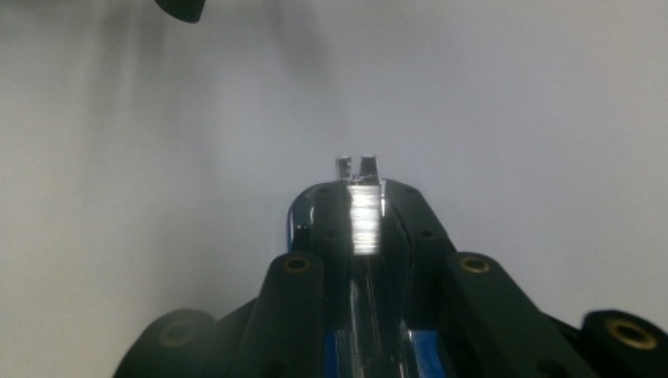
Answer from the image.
Prompt: Would you say the spot at (375, 328) lies more than 4 cm from where the camera is? Yes or no?
Response: Yes

Prompt: How much distance separates the camera from the spot at (167, 46)? Answer in centimetres. Round it.
Response: 21

Prompt: How far from the camera would you say the spot at (418, 95) is? Answer in centimetres. Round it.
Response: 19

Prompt: Camera-to-spot at (511, 35) range? Answer in centimetres. Round it.
Response: 21

Prompt: What depth would a depth sensor at the camera report for the spot at (572, 107)? Answer in centimetres. Round it.
Response: 18

